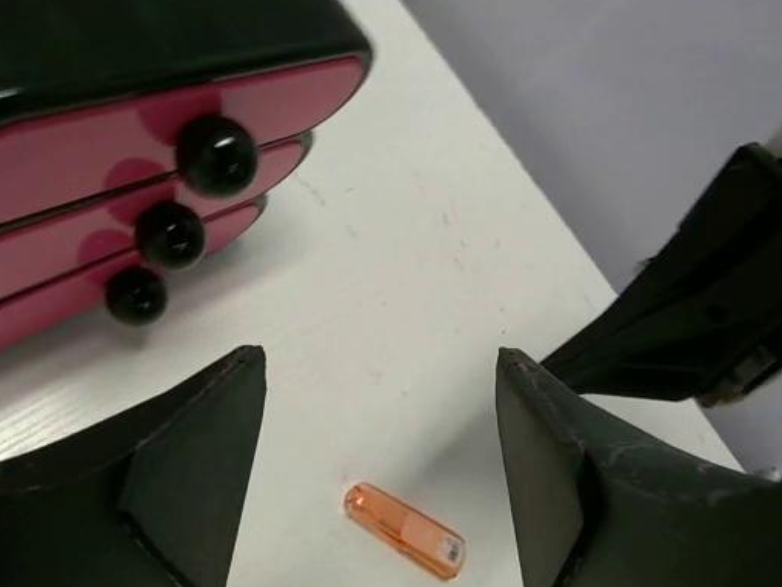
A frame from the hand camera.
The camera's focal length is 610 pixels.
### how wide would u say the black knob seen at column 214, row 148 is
27 mm

